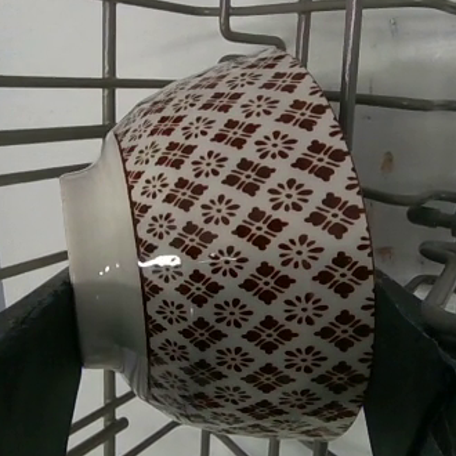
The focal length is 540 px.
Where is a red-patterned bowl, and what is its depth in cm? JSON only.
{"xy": [220, 249], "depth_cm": 10.3}
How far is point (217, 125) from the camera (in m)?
0.115
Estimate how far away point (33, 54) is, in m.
0.351
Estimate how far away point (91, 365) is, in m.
0.079
